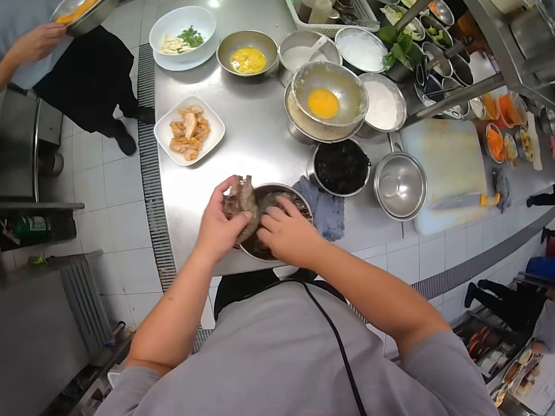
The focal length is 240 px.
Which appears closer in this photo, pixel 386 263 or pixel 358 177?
pixel 358 177

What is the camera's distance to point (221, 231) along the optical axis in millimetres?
408

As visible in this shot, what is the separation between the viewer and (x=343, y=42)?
54.3cm

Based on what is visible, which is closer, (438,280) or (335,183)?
(335,183)

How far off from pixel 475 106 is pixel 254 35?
0.766 metres

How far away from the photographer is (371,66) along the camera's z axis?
23.39 inches

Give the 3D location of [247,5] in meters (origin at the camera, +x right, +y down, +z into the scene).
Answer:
(-0.086, -0.711, 0.621)

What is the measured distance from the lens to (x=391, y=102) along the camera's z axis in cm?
55.3

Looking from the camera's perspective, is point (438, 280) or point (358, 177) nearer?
point (358, 177)

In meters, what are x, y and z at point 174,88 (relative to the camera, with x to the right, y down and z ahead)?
(-0.280, -0.334, 0.565)

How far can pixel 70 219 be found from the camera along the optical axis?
124.2cm

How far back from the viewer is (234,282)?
77.0 cm

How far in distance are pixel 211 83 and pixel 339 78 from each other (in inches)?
13.62

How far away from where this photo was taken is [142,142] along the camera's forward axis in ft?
4.452

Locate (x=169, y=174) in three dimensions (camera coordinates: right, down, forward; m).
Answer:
(-0.271, -0.085, 0.566)

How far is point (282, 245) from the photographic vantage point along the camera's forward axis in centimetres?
45.2

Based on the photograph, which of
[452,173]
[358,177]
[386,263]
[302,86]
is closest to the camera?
[302,86]

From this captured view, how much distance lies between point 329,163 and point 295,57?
31.3 cm

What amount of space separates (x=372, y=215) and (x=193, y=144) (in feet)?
1.747

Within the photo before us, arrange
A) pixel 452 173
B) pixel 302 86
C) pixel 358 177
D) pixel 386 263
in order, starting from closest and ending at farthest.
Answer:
pixel 302 86, pixel 358 177, pixel 452 173, pixel 386 263

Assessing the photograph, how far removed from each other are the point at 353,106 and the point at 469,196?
56.0 cm

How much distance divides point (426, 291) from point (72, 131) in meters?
3.196

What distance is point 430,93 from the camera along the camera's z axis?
22.24 inches
